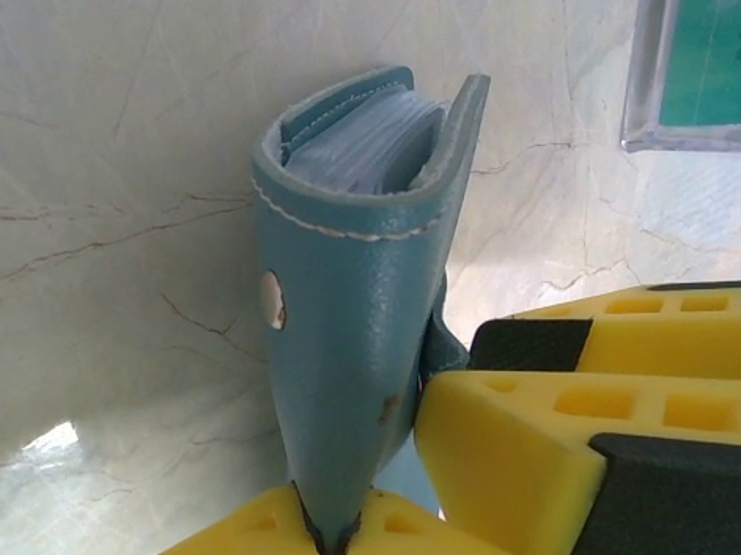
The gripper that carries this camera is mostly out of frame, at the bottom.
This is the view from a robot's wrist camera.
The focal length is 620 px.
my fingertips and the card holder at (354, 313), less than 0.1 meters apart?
Yes.
